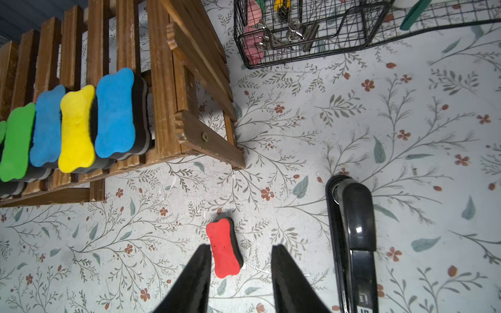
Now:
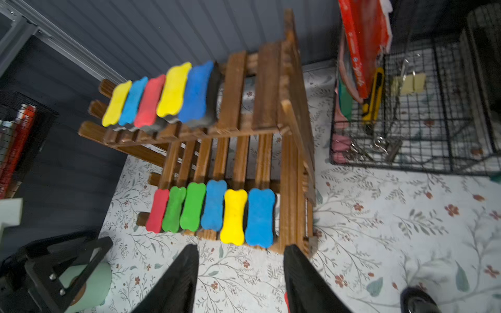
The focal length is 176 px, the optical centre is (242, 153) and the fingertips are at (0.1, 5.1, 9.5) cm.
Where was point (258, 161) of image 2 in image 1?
[118, 48]
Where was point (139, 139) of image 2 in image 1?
out of view
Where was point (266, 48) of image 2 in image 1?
out of view
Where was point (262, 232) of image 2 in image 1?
[120, 131]
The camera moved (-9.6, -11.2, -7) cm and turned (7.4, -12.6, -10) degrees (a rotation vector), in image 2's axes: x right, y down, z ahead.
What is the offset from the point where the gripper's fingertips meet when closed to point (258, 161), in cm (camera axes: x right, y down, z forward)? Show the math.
Match in image 1: (118, 48)
Lens distortion: small
With the camera's turn undone = (118, 48) rotated by (-7.4, 12.6, 10) degrees = (189, 72)
Parallax in y = 72 − 161 = -89 px
Pixels from centre = 72 − 153 = -81 px
Depth = (focal length × move down − pixels from centre × move ahead) ÷ parallax = (176 × (-11.2) − (-81) × (-7)) ÷ (-89) = (-1971.2 − 567) ÷ (-89) = -2538.2 ÷ (-89) = 28.5 cm
Right of the camera = (x − centre x) × depth ÷ focal length = (258 − 242) × 28.5 ÷ 176 = 2.6 cm
Down from the camera = (y − centre y) × depth ÷ focal length = (161 − 153) × 28.5 ÷ 176 = 1.3 cm
From the fingertips = (right, down, depth) − fingertips = (2.6, 1.3, 28.5) − (0.1, 5.1, 9.5) = (2.5, -3.8, 19.0) cm
Between the fingers? no
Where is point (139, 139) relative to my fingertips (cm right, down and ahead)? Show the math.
Match in image 1: out of view, so can't triangulate
Estimated depth ≈ 24.8 cm
Right of the camera ≈ -14.5 cm
Down from the camera ≈ -1.8 cm
From the fingertips = (right, down, depth) − fingertips = (-14.5, -1.8, 24.8) − (0.1, 5.1, 9.5) = (-14.6, -6.9, 15.3) cm
Between the fingers? no
